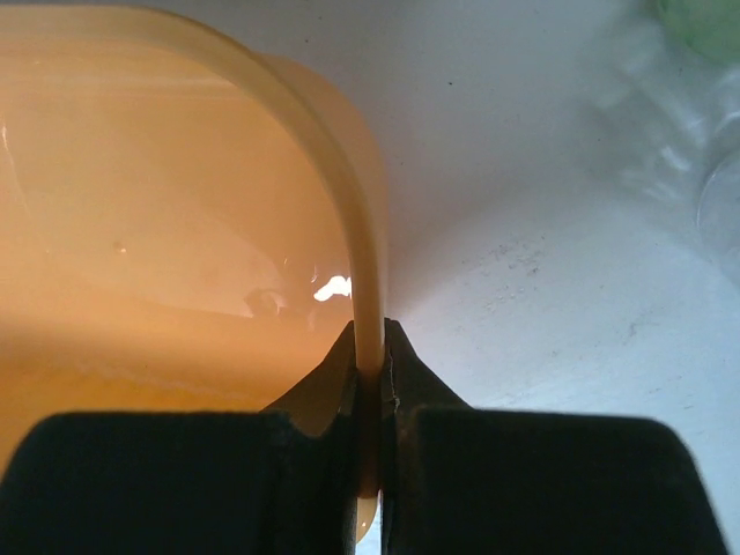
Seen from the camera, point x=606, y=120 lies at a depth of 6.5 inches.
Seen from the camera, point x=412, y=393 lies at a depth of 3.4 inches.
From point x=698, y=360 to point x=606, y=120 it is 3.8 inches.
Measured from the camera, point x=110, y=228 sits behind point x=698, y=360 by 2.0 inches.
